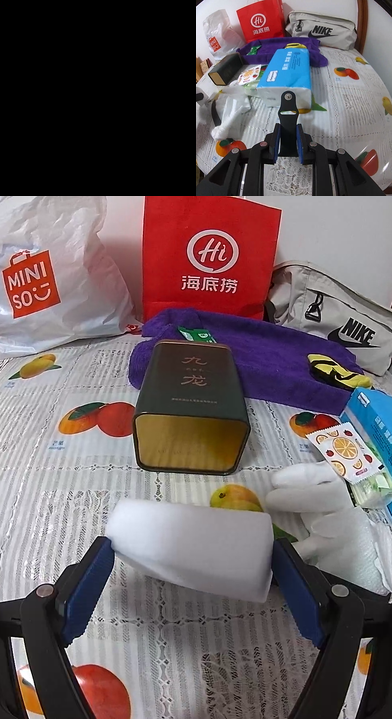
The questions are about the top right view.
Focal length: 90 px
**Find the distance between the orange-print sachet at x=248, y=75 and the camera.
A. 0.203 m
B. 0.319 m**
A

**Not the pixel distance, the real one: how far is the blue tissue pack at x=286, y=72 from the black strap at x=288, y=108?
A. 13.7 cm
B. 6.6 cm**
B

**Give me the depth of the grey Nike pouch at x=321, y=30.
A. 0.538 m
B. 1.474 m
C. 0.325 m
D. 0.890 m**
C

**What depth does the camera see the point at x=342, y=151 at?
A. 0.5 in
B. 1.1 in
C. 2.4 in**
C

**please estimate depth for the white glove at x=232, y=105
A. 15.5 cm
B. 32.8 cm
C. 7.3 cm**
A

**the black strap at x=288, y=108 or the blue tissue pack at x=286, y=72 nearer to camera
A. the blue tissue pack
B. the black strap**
B

